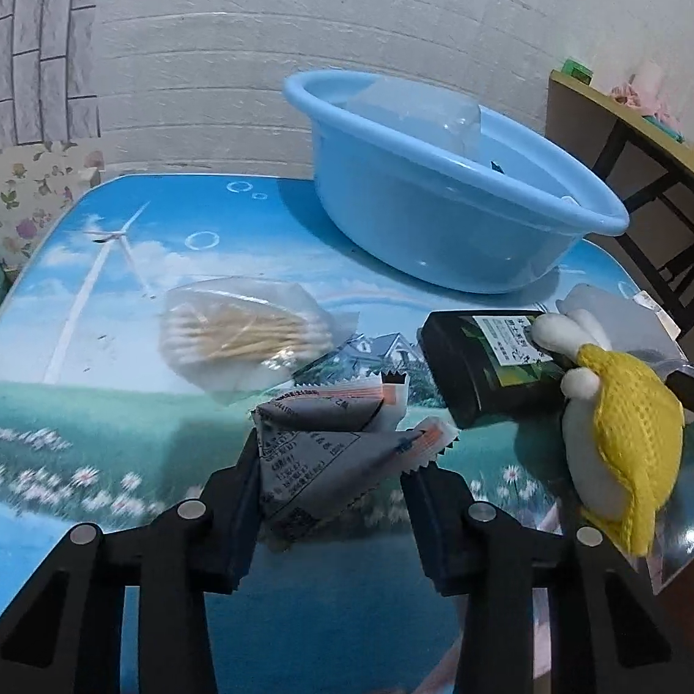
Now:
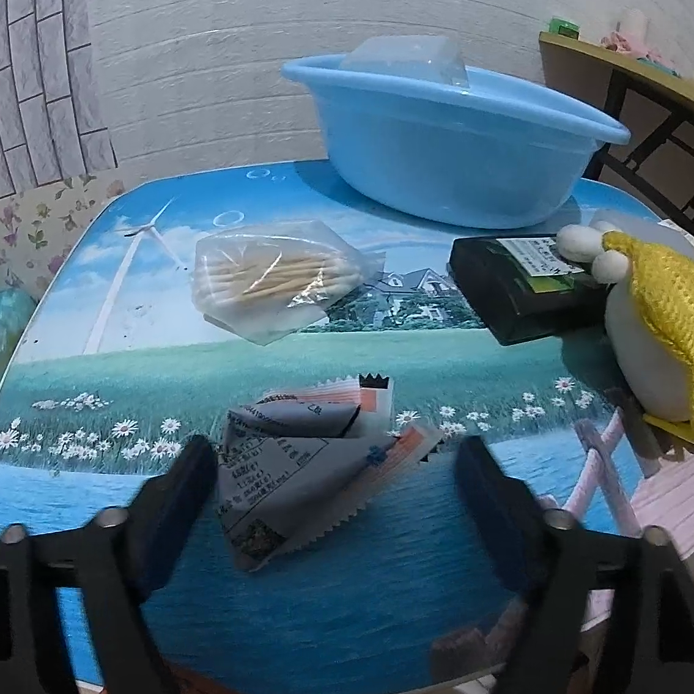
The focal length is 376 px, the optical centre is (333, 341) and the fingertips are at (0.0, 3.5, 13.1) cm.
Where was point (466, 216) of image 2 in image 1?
[447, 277]
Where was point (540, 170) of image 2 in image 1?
[529, 245]
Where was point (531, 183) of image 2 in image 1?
[518, 255]
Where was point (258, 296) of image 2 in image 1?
[226, 356]
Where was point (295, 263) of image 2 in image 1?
[266, 327]
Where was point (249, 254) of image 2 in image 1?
[220, 314]
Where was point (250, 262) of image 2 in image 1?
[221, 321]
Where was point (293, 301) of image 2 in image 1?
[260, 364]
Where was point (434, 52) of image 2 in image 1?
[451, 111]
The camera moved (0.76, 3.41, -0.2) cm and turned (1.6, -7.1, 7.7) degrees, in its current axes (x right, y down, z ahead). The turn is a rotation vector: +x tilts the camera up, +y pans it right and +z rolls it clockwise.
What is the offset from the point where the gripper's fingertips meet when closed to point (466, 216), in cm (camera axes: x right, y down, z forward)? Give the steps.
Match in image 1: (447, 277)
Lens distortion: too large to triangulate
Depth by eye ≈ 21.1 cm
Right of the camera ≈ 8.2 cm
Down from the camera ≈ -7.7 cm
From the fingertips = (right, down, depth) − fingertips = (8.2, -7.7, 21.1) − (0.0, 3.5, 13.1) = (8.2, -11.2, 8.0) cm
Is that point where the fingertips would close? no
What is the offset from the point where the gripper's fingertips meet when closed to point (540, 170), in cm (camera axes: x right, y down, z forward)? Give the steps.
Match in image 1: (529, 245)
Lens distortion: too large to triangulate
Depth by eye ≈ 17.4 cm
Right of the camera ≈ 11.8 cm
Down from the camera ≈ -9.7 cm
From the fingertips = (right, down, depth) − fingertips = (11.8, -9.7, 17.4) − (0.0, 3.5, 13.1) = (11.8, -13.2, 4.3) cm
Is that point where the fingertips would close? no
